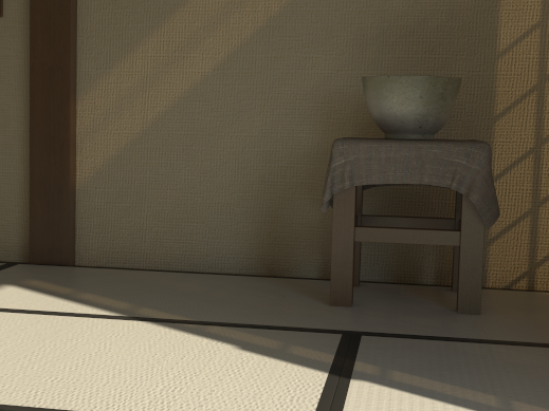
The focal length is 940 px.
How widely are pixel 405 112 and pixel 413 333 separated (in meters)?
0.83

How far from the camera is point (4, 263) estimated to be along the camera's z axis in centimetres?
408

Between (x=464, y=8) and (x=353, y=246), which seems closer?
(x=353, y=246)

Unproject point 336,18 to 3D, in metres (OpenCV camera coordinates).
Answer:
(0.26, -0.77, 3.90)

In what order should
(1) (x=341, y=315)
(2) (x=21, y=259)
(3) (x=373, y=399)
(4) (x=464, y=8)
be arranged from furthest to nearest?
(2) (x=21, y=259) > (4) (x=464, y=8) > (1) (x=341, y=315) > (3) (x=373, y=399)

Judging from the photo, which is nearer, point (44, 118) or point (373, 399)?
point (373, 399)

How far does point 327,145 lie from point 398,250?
20.9 inches

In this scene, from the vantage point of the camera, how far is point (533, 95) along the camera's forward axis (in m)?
3.82

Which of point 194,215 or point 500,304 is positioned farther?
point 194,215

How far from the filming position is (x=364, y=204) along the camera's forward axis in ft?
13.0

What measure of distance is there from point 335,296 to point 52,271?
4.25 ft

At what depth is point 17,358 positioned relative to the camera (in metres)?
2.46

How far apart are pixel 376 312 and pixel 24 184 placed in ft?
5.88

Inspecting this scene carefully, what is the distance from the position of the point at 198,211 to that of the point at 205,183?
5.1 inches

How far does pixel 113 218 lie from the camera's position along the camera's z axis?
411cm

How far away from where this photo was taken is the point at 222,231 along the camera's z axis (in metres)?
4.05

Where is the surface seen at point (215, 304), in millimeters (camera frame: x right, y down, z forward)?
(-209, 350, 3293)

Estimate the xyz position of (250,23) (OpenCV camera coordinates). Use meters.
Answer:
(-0.10, -0.77, 3.96)

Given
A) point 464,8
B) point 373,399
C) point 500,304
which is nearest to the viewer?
point 373,399

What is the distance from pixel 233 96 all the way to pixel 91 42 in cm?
68

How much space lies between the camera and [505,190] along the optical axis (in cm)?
386

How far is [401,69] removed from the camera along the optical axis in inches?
153

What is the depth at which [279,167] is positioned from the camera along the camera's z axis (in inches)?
157
